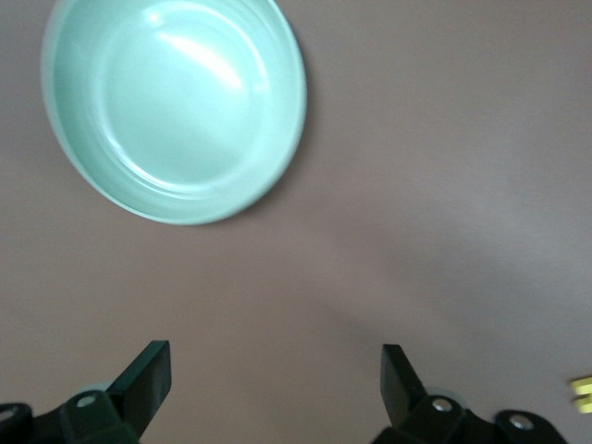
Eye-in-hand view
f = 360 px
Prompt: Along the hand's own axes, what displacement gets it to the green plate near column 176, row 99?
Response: left by 89 millimeters / up by 153 millimeters / forward by 139 millimeters

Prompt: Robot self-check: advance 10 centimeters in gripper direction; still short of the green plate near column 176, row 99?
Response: yes

